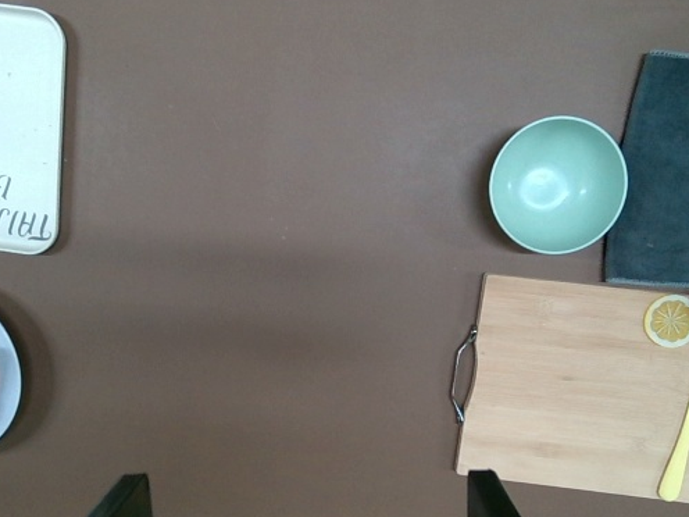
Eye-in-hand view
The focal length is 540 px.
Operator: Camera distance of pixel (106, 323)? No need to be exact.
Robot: 63 centimeters
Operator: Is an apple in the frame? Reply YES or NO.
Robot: NO
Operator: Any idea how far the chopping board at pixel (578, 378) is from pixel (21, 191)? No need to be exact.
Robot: 66 centimeters
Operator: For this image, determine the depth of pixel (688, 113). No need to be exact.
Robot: 56 centimeters
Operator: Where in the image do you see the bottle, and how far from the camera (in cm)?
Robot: I can't tell, because I don't see any bottle.
